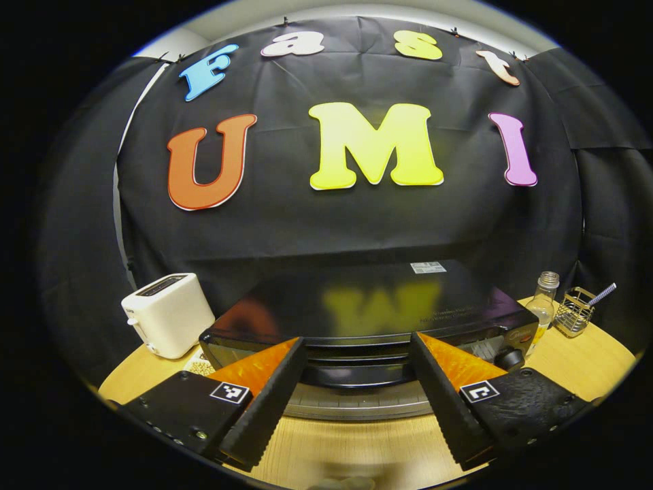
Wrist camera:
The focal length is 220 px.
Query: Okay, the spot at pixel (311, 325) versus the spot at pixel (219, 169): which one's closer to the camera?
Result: That would be the spot at pixel (311, 325).
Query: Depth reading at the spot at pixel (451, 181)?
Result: About 468 mm from the camera.
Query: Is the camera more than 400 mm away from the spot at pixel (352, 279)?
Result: no
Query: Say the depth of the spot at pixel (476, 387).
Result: Estimated at 54 mm.
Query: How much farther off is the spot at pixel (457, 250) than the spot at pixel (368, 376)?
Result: The spot at pixel (457, 250) sits 350 mm further back.
